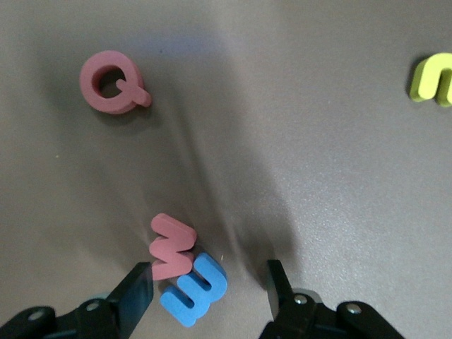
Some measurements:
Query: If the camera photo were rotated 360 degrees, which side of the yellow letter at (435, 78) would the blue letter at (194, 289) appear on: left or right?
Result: left
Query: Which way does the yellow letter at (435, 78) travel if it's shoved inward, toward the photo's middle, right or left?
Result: left
